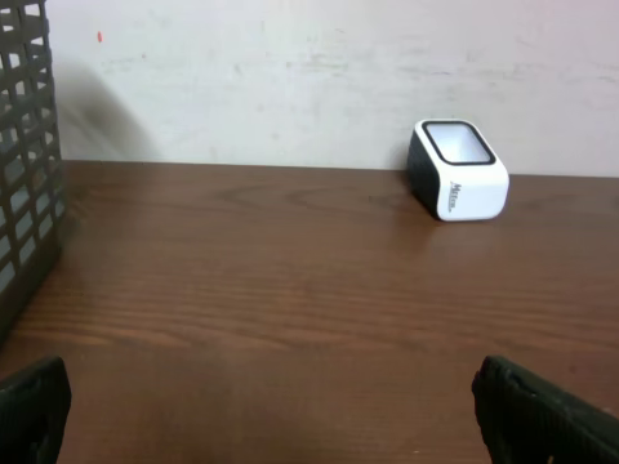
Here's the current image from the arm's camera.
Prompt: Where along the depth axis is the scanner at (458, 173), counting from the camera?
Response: 0.462 m

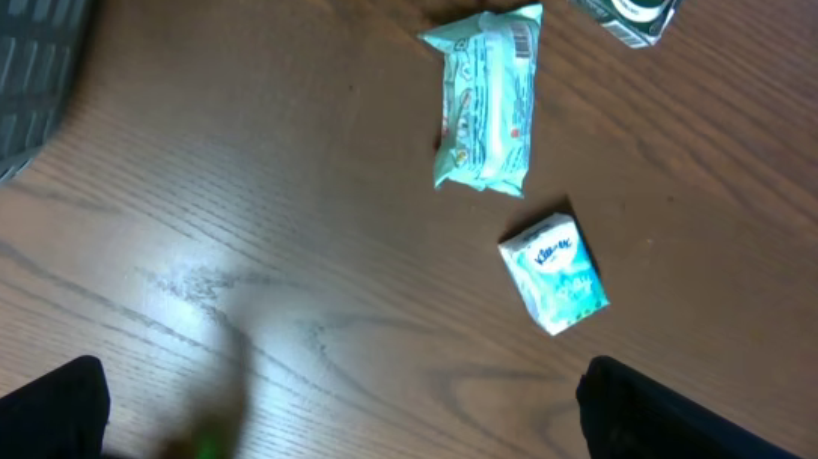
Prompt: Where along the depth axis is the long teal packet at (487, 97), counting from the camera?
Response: 0.307 m

